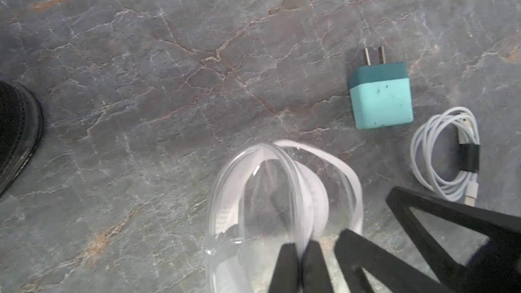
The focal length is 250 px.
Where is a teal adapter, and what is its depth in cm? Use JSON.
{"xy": [383, 98], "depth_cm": 18.7}
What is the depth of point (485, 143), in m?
0.227
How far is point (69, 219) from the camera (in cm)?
17.5
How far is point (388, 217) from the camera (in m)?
0.208
